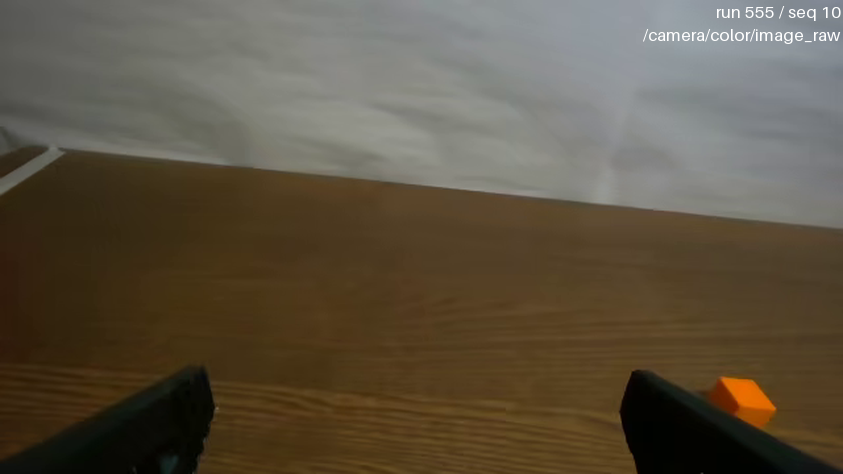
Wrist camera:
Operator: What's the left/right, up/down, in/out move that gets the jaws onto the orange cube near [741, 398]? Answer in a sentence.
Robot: From the current fingertip position, the orange cube near [741, 398] is reached by moving 22.5cm to the right, 16.2cm down and 16.2cm forward.
